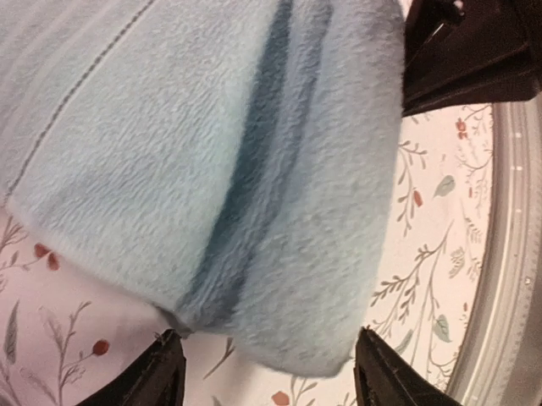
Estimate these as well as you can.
- Horizontal alignment with the towel at pixel 198,148 requires moving which way, left or right?
= left
- Which way, up or down in its own camera frame, should the end effector shift to point directly at the towel at pixel 198,148?
= up
